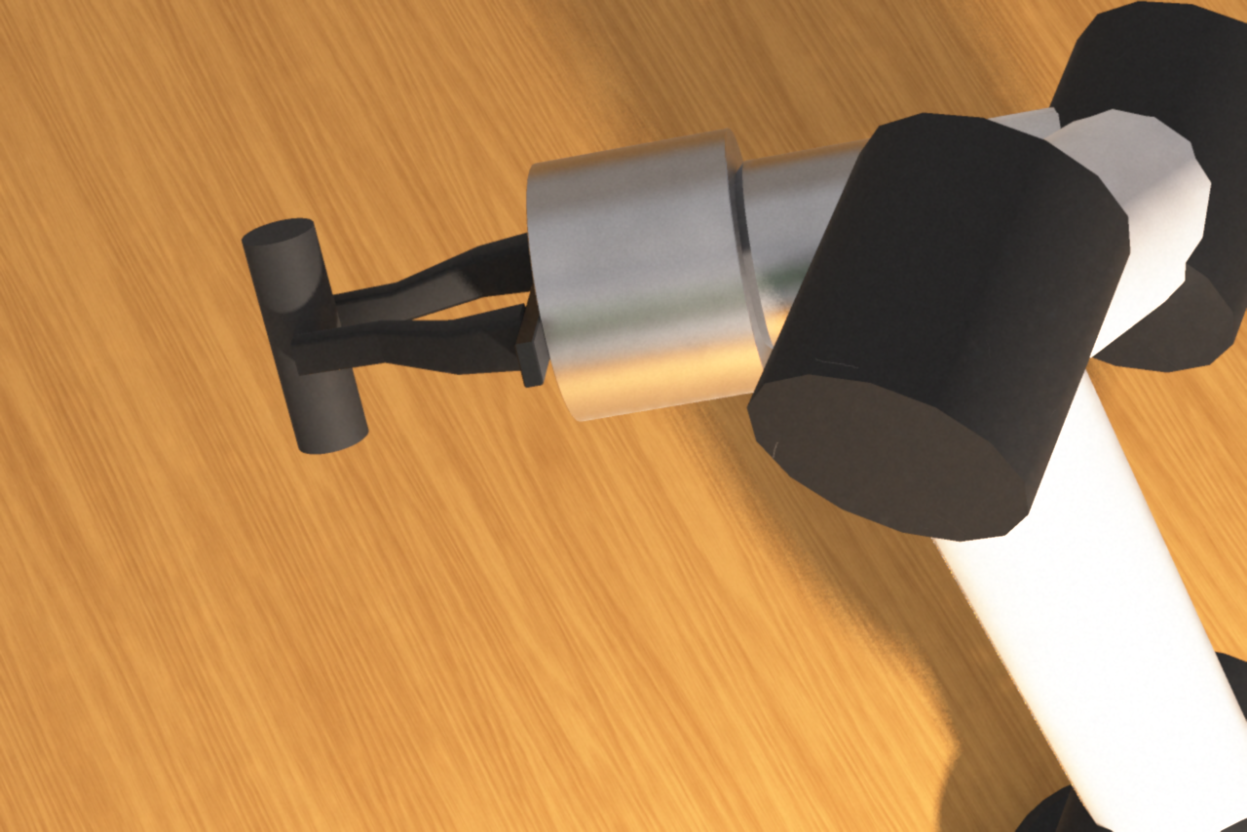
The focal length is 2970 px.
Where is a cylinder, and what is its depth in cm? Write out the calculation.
Location: (301, 311)
Opposite edges: (274, 221), (335, 450)
Span in pixels = sqrt((335 - 274)^2 + (450 - 221)^2) = 237 px
Real span ≈ 7.6 cm
Depth = focal length * real span / span in pixels = 2970 * 7.6 / 237 = 95.2 cm
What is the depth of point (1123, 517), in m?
0.83
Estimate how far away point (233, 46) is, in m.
1.29
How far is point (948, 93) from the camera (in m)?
1.28
